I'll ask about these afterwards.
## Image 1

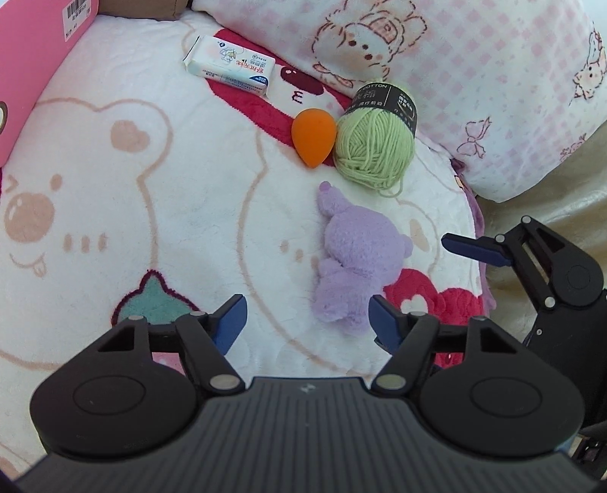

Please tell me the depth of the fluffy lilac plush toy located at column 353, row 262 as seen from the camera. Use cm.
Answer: 20.7cm
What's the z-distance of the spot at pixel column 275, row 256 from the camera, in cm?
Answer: 20.6cm
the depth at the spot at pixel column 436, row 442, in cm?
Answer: 3.9cm
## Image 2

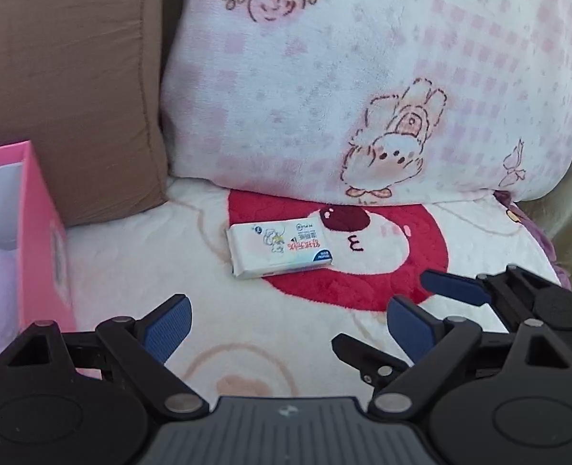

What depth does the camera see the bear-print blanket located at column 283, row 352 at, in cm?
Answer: 25.2cm
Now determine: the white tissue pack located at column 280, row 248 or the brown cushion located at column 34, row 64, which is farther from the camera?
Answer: the white tissue pack
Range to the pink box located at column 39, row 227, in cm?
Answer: 16.5cm
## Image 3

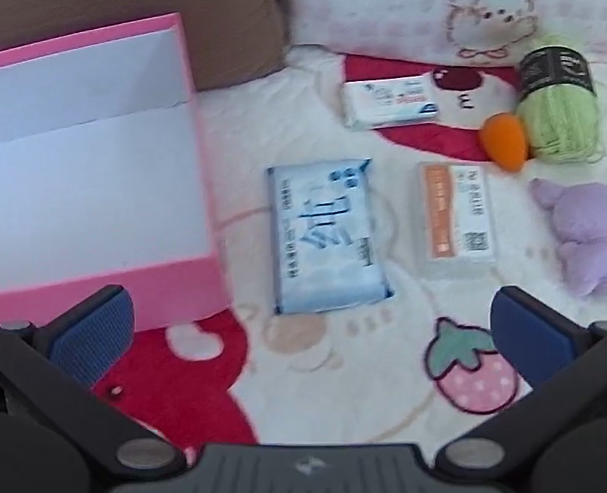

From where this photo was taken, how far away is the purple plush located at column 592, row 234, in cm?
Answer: 40.9cm
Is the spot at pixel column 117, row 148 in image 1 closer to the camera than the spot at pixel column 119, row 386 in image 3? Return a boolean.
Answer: true
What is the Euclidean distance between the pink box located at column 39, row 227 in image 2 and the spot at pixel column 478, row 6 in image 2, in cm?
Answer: 36.9cm
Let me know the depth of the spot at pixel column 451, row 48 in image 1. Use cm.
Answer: 23.9cm
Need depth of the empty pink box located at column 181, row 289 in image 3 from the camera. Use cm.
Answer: 34.4cm
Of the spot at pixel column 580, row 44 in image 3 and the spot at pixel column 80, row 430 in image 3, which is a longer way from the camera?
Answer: the spot at pixel column 580, row 44 in image 3
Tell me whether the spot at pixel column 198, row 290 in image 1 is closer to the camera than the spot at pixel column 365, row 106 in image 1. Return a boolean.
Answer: true
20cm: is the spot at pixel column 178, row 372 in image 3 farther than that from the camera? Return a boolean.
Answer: true
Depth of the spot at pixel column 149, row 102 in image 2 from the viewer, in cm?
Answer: 22.8cm
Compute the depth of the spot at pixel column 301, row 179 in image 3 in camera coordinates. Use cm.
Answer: 44.4cm
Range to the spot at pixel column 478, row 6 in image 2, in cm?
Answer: 23.3cm
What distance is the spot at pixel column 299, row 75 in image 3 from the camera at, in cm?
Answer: 51.1cm
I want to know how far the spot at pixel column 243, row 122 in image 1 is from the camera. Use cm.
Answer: 22.6cm
